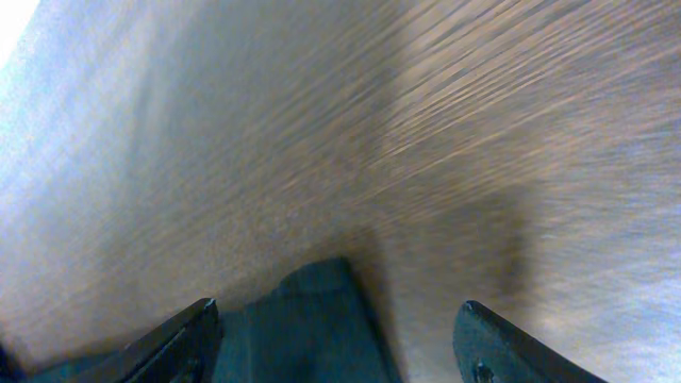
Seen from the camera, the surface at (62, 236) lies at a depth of 26 centimeters.
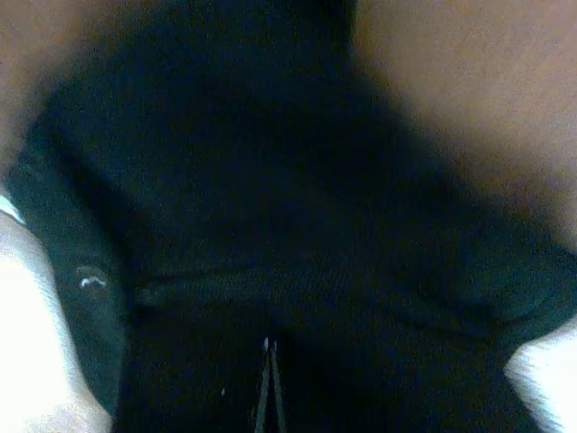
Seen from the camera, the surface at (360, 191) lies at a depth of 17 centimeters.
